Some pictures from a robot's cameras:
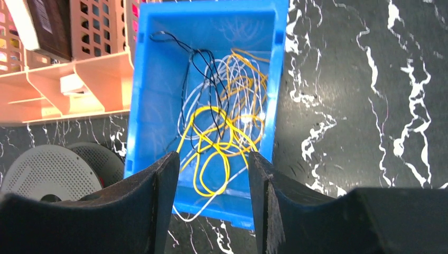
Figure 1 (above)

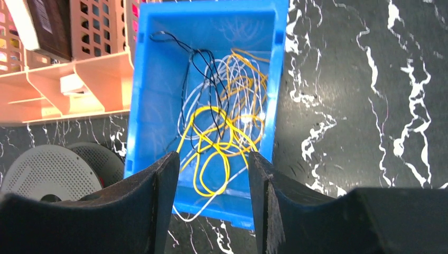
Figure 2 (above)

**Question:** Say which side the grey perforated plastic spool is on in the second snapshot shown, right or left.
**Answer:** Left.

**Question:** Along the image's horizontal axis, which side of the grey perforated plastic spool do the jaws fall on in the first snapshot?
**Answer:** Right.

